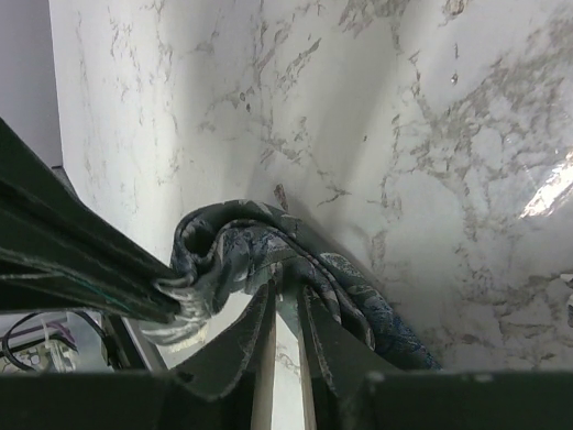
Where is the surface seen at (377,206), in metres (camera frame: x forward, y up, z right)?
(0.127, 0.003, 0.027)

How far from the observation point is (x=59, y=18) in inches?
14.48

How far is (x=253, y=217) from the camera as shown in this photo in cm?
16.1

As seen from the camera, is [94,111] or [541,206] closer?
[541,206]

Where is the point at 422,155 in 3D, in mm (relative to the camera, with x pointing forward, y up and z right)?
(112, 15, 35)

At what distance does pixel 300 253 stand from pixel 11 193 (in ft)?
0.282

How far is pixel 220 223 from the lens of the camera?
15.9 cm

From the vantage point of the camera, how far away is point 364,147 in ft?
0.417

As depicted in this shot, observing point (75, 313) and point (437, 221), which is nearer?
point (437, 221)

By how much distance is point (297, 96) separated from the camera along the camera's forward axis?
147 millimetres

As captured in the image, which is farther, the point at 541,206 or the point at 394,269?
the point at 394,269

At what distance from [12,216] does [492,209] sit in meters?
0.115

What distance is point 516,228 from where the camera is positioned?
0.314 ft

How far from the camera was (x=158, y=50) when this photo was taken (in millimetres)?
226

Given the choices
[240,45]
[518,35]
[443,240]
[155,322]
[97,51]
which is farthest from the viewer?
[97,51]

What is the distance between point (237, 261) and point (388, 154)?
0.209 ft

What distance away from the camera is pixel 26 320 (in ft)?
2.189

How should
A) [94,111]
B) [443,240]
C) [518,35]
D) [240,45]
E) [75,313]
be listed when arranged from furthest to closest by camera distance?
1. [75,313]
2. [94,111]
3. [240,45]
4. [443,240]
5. [518,35]

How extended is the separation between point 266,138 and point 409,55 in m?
0.069

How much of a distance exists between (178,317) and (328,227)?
0.057 meters

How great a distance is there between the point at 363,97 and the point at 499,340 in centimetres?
7.4

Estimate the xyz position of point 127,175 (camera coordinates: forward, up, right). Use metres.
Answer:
(0.310, 0.028, -0.114)

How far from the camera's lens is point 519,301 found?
0.098m
